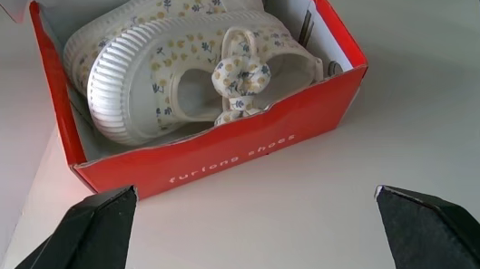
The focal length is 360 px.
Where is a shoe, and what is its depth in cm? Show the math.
Location: (157, 76)
Opposite edges: (88, 98), (297, 43)
Apparent span = √((297 − 88)² + (98 − 43)²) = 216 px
Actual span ≈ 14.2 cm
Distance = focal length × actual span / apparent span = 360 × 14.2 / 216 = 23.7 cm
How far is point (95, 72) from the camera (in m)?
0.21
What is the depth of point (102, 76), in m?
0.21
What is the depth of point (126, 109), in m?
0.21
